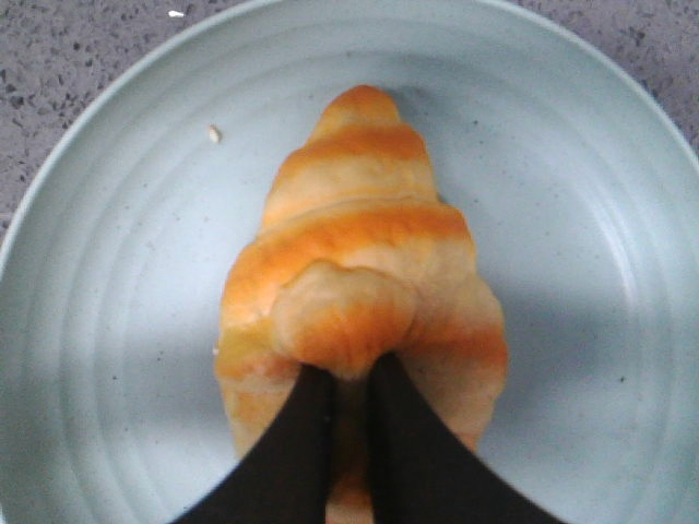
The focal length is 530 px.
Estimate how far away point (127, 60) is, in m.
0.154
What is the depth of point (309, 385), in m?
0.098
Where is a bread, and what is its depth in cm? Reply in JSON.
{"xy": [355, 272], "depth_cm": 11.3}
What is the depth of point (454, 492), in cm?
6.6
